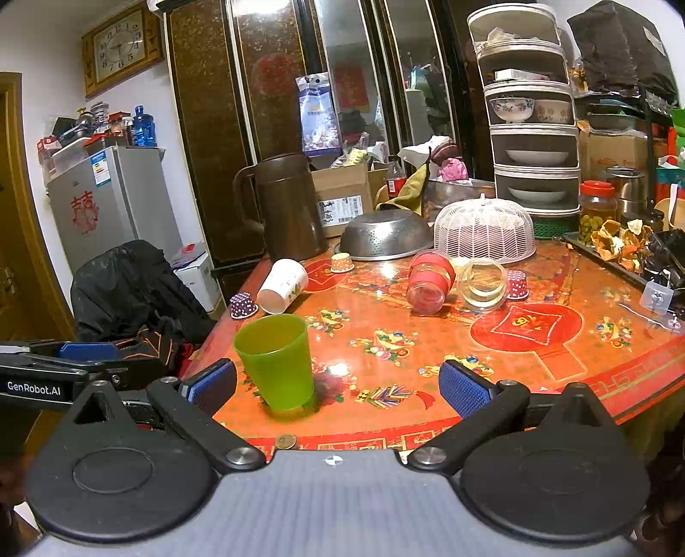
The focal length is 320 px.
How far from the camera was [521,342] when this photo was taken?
0.334 metres

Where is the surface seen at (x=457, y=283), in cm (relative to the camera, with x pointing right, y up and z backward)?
(16.9, 0.4, -43.3)

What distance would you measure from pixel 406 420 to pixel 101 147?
1.617m

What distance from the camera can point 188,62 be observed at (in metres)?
1.032

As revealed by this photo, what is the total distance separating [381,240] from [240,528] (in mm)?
666

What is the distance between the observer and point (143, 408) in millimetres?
76

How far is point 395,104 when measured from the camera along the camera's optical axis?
3.909 ft

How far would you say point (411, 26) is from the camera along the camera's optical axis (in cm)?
103.0

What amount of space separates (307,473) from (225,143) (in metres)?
1.410

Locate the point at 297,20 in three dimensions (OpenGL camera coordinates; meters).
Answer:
(-0.176, 1.137, -1.008)

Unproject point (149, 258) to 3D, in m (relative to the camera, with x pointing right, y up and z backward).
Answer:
(-0.733, 0.108, -1.081)

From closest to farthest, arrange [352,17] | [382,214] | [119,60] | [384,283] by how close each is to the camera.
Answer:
1. [384,283]
2. [382,214]
3. [352,17]
4. [119,60]

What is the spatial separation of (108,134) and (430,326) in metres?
1.641

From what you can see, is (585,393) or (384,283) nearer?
(585,393)

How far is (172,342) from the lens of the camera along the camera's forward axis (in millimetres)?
999

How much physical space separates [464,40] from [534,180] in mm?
959

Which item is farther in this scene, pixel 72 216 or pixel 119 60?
pixel 119 60

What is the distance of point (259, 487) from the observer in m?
0.047

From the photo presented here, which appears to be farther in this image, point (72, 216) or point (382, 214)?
point (72, 216)

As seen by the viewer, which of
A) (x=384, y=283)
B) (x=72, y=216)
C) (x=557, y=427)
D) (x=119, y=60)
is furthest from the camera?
(x=119, y=60)

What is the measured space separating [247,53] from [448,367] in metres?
1.446

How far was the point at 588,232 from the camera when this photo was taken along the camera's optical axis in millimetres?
495

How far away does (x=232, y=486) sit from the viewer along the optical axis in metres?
0.047
